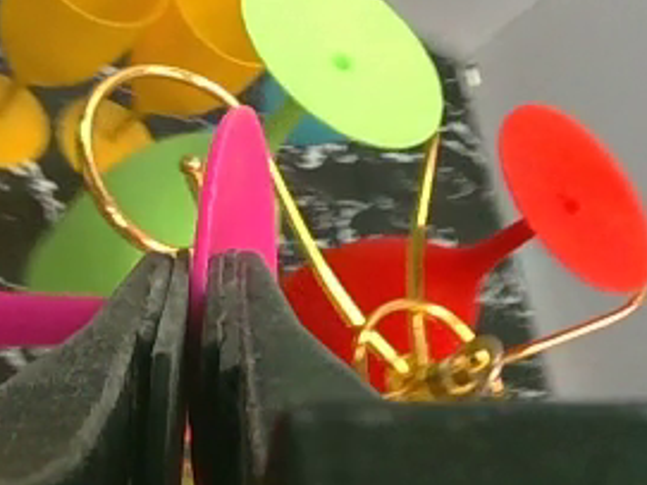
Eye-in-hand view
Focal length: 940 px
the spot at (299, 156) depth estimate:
782 mm
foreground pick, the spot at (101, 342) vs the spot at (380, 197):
the spot at (101, 342)
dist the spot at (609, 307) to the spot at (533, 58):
276 mm
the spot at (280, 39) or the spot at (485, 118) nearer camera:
the spot at (280, 39)
